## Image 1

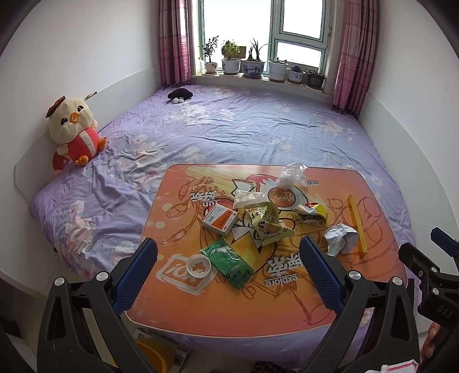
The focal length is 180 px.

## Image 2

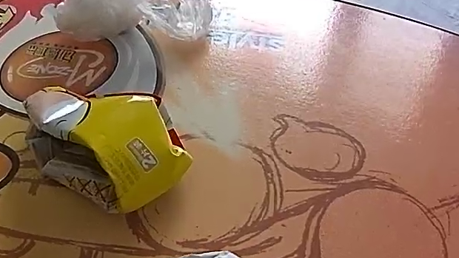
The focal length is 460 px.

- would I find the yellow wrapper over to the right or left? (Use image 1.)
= right
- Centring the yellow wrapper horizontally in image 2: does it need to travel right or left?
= right
